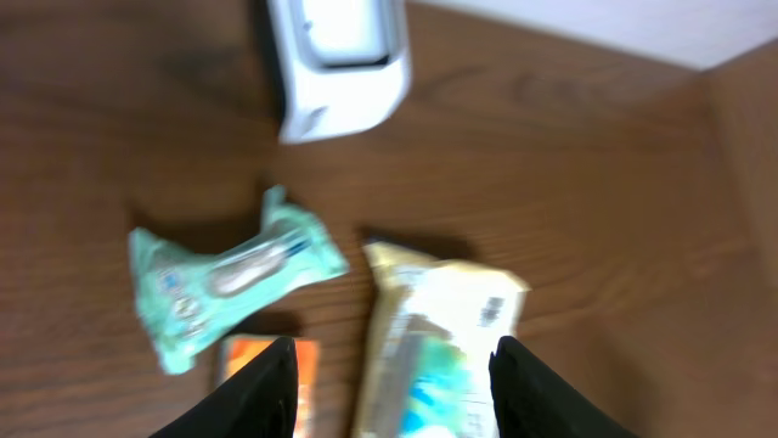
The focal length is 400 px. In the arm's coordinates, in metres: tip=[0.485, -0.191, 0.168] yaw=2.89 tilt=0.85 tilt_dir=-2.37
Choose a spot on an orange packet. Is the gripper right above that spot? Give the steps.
Orange packet: at (244, 346)
Spot straight below the gripper: (243, 331)
Gap right in the picture ≈ -0.003 m
Gap up in the picture ≈ -0.007 m
Picture right, in the arm's axes = (cos(yaw), sin(yaw)) = (cos(2.89), sin(2.89)) = (-0.969, 0.249)
Picture up, in the arm's axes = (-sin(yaw), cos(yaw)) = (-0.249, -0.969)
Move = gap right * picture right + gap up * picture up = -0.003 * (-0.969, 0.249) + (-0.007) * (-0.249, -0.969) = (0.005, 0.006) m
Goal = tip + move = (0.485, -0.191) + (0.005, 0.006) = (0.490, -0.185) m
Distance to move = sqrt(0.005^2 + 0.006^2) = 0.008 m
Lined up (within 0.02 m)? 0.008 < 0.02, so yes
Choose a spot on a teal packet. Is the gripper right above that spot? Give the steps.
Teal packet: at (201, 291)
Spot straight below the gripper: (243, 331)
Gap right in the picture ≈ -0.030 m
Gap up in the picture ≈ 0.022 m
Picture right, in the arm's axes = (cos(yaw), sin(yaw)) = (cos(2.89), sin(2.89)) = (-0.969, 0.249)
Picture up, in the arm's axes = (-sin(yaw), cos(yaw)) = (-0.249, -0.969)
Move = gap right * picture right + gap up * picture up = -0.030 * (-0.969, 0.249) + 0.022 * (-0.249, -0.969) = (0.024, -0.029) m
Goal = tip + move = (0.485, -0.191) + (0.024, -0.029) = (0.509, -0.220) m
Distance to move = sqrt(0.024^2 + (-0.029)^2) = 0.038 m
Lined up (within 0.02 m)? 0.038 >= 0.02, so no
